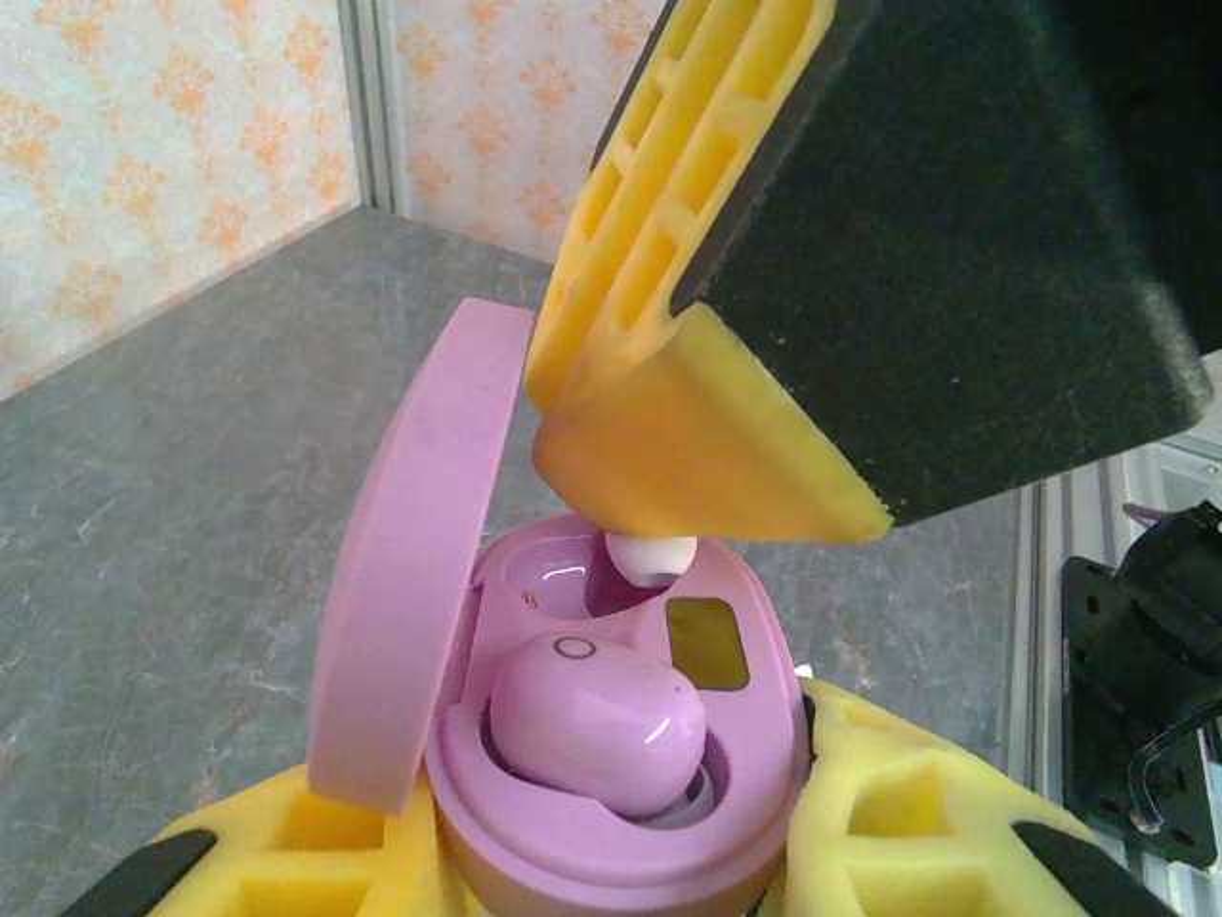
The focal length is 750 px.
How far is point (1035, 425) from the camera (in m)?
0.07
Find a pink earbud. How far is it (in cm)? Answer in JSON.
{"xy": [600, 721], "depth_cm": 6.8}
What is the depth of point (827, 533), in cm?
7.8
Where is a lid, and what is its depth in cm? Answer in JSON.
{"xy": [401, 581], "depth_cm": 5.1}
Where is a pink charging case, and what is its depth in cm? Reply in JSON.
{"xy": [426, 619], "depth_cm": 5.0}
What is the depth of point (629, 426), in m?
0.08
